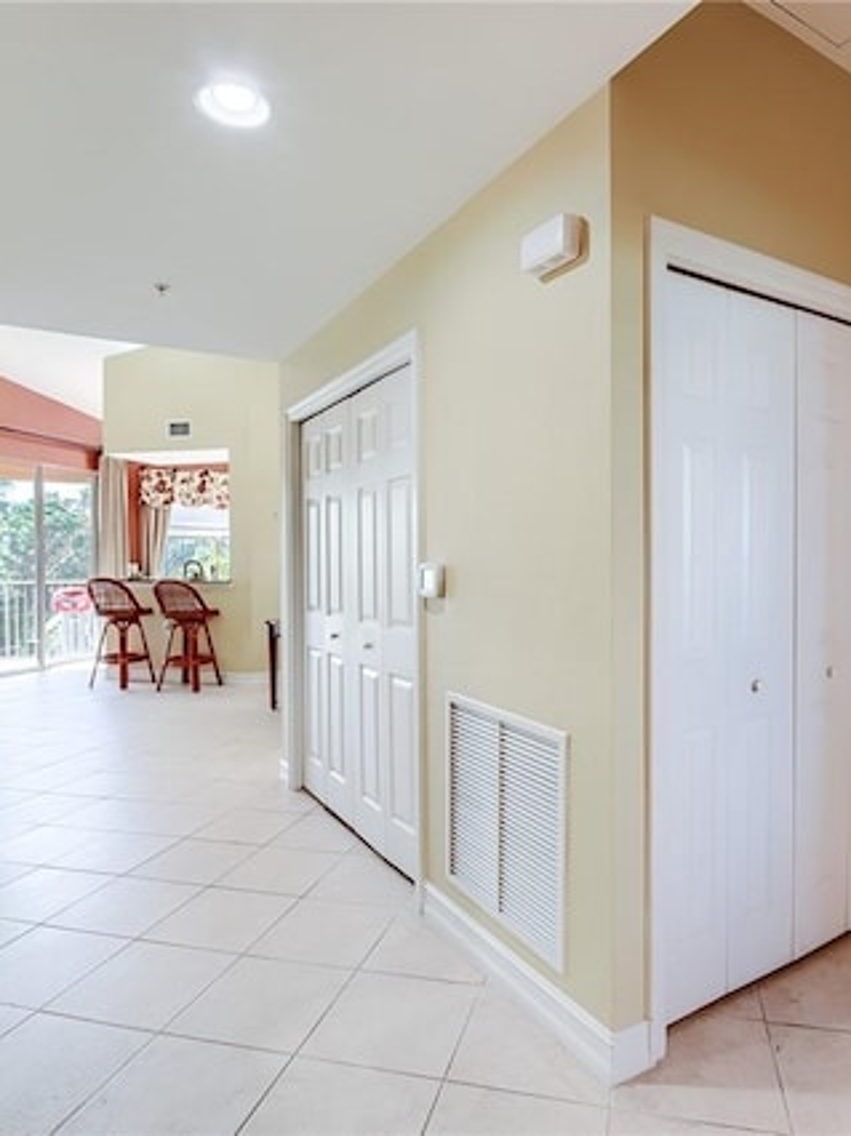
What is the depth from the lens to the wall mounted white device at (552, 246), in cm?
174.5
